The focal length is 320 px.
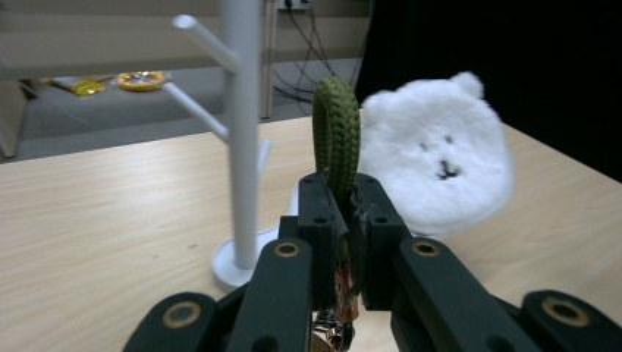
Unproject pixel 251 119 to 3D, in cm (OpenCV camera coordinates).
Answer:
(-3.5, -3.4, 18.9)

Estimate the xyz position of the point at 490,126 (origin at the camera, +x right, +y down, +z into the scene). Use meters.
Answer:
(0.159, -0.044, 0.280)

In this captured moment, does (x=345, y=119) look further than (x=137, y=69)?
No

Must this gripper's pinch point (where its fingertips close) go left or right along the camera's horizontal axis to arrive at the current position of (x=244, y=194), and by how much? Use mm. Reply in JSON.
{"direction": "left", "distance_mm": 56}

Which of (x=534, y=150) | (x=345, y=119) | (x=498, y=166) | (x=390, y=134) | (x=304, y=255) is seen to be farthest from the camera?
(x=534, y=150)

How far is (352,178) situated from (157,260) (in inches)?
9.73

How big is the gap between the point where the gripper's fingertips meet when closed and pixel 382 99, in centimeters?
16.0

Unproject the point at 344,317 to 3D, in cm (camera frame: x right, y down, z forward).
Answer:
(0.9, 4.0, 8.9)

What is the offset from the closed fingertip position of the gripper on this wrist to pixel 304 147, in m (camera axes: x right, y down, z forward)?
(-0.020, -0.050, 0.359)

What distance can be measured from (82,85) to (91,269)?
215.1 centimetres

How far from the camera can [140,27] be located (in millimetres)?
1327

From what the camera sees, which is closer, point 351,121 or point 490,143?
point 351,121

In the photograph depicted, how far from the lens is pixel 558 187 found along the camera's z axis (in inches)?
18.68

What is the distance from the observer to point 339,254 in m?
0.09

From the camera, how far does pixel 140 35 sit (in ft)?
4.43

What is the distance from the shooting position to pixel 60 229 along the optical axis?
0.971 feet

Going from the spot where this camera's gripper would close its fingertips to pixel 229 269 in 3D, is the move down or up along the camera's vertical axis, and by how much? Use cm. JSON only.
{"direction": "down", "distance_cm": 7.0}

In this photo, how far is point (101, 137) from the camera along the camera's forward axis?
1.55m

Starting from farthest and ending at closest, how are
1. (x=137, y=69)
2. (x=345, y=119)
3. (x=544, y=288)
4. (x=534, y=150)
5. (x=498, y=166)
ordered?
1. (x=137, y=69)
2. (x=534, y=150)
3. (x=544, y=288)
4. (x=498, y=166)
5. (x=345, y=119)

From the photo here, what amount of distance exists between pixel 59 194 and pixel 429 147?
373 mm

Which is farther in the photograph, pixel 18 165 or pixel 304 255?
pixel 18 165

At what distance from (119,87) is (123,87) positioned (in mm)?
45

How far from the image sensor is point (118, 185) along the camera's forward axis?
0.35 meters

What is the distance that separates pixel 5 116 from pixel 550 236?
194.5cm

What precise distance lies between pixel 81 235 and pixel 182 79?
7.139ft

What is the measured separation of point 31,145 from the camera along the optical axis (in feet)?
4.67

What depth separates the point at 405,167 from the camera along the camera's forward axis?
0.847 feet
